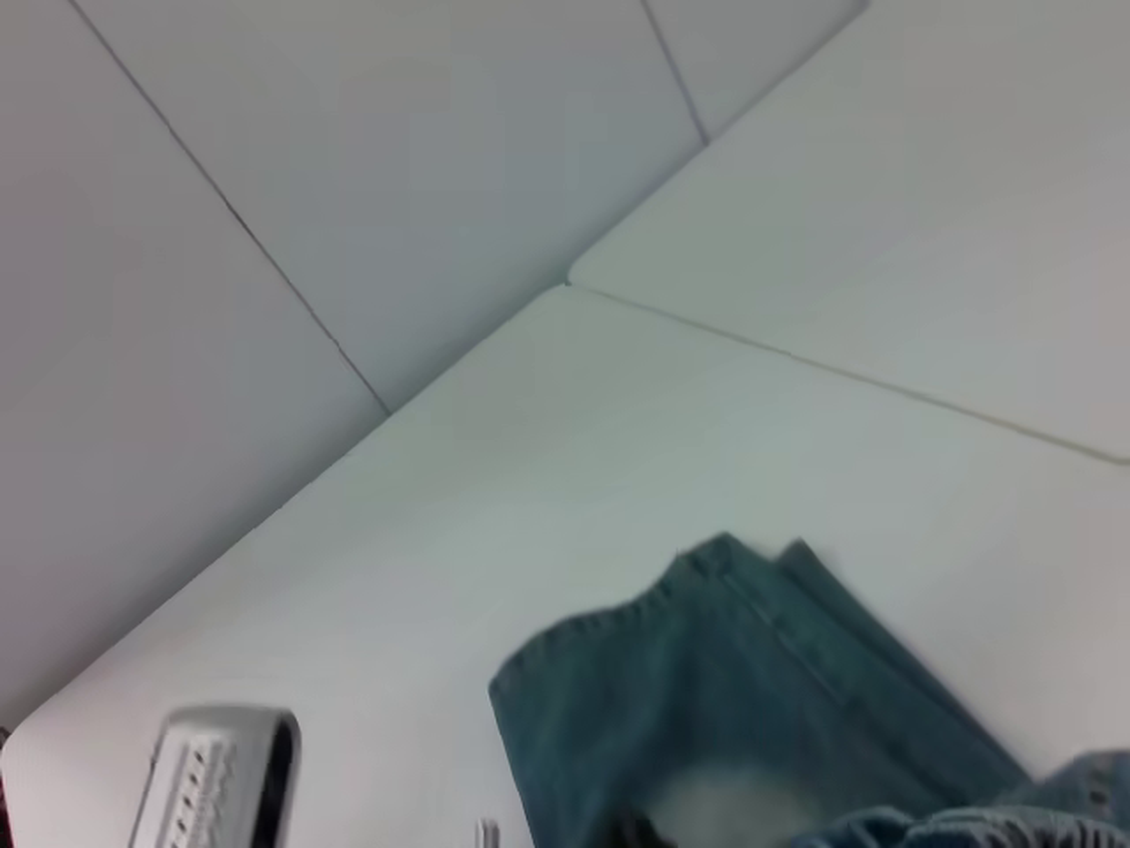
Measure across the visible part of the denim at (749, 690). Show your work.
Actual size ≈ 21.6 cm
Edge pixels: (501, 736), (912, 660)
Size in pixels = sqrt((912 - 501)^2 + (736 - 660)^2) = 418 px
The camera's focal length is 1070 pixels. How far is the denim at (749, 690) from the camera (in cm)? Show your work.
Distance from the camera = focal length * actual size / size in pixels = 1070 * 21.6 / 418 = 55.3 cm
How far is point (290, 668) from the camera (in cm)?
71.7
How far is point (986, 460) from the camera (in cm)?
56.3
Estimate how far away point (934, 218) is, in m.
0.749
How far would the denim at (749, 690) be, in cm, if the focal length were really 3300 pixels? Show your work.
Distance from the camera = focal length * actual size / size in pixels = 3300 * 21.6 / 418 = 170.5 cm
